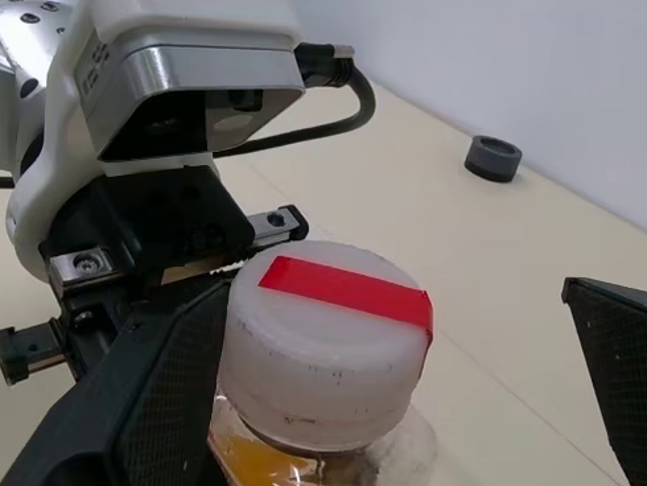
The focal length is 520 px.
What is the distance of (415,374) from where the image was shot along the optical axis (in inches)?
3.87

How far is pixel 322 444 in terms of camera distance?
3.88 inches

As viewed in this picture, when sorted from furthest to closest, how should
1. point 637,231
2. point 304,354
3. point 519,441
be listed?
point 637,231
point 519,441
point 304,354

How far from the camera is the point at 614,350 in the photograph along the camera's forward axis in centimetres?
8.4

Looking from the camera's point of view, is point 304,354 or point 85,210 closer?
point 304,354

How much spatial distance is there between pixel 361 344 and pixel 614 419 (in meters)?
0.044

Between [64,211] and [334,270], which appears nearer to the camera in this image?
[334,270]

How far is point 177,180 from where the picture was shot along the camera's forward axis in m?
0.155

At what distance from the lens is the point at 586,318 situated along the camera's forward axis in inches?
3.67

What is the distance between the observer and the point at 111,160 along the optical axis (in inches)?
5.41

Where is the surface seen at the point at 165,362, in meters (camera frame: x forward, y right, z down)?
(0.071, -0.021, 0.016)

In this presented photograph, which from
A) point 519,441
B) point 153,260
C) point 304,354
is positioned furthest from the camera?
point 519,441

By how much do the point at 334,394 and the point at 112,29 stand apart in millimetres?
79

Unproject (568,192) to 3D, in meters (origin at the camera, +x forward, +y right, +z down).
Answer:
(0.634, 0.306, -0.063)

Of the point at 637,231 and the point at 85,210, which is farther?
the point at 637,231

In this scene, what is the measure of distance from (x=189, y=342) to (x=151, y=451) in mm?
17

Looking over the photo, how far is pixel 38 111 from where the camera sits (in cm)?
16.8

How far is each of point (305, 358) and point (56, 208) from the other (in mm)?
102

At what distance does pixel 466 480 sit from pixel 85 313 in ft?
0.690

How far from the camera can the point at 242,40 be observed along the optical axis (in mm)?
109

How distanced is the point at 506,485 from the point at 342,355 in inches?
8.74

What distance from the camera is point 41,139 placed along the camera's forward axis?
0.168 metres

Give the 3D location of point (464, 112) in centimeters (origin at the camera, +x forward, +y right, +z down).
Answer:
(70.8, 19.4, -17.9)
